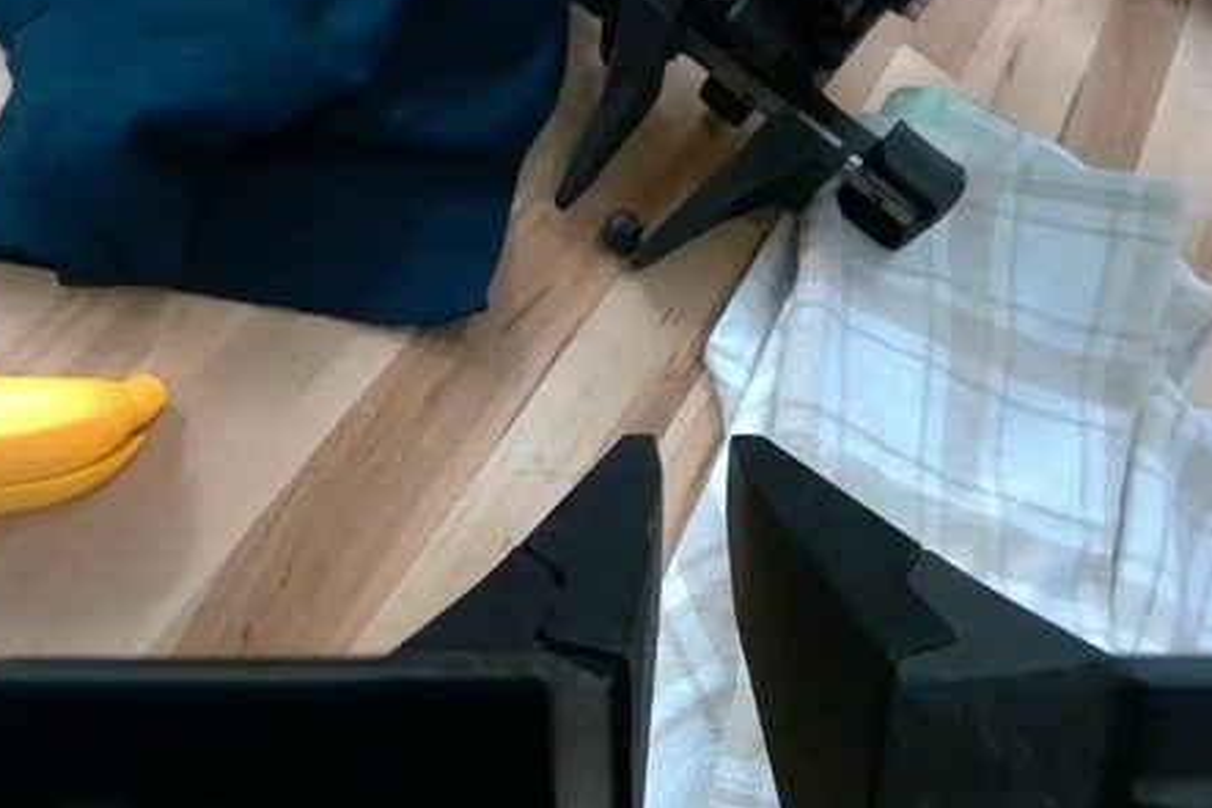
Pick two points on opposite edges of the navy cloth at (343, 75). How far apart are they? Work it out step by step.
Actual size ≈ 17.0 cm
Edges: (9, 75), (562, 75)
Size in pixels = 562 − 9 = 553 px
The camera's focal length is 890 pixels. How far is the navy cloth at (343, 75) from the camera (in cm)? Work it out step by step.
Distance from the camera = focal length × actual size / size in pixels = 890 × 17.0 / 553 = 27.4 cm
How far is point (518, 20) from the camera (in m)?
0.320
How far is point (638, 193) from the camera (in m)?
0.343
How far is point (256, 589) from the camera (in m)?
0.254
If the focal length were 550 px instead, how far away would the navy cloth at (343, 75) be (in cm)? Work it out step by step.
Distance from the camera = focal length × actual size / size in pixels = 550 × 17.0 / 553 = 16.9 cm
